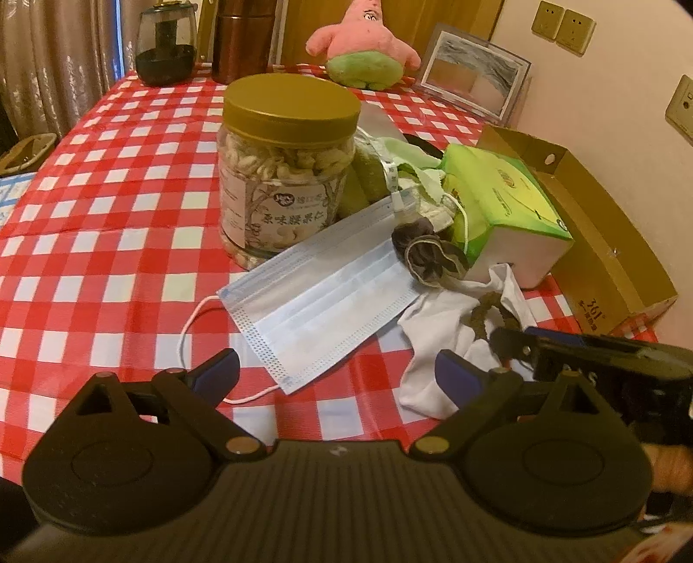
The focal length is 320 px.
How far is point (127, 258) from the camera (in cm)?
24.1
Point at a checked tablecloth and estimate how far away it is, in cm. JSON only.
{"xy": [108, 260], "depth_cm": 23.5}
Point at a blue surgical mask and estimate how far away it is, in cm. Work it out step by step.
Position in the image: (321, 299)
Edge pixels: (301, 242), (361, 344)
Size in pixels = √((361 - 301)² + (344 - 242)²) = 118 px
Actual size ≈ 8.6 cm
Depth = focal length × actual size / size in pixels = 320 × 8.6 / 118 = 23.3 cm
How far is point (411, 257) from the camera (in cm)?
22.8
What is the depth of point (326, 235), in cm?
24.4
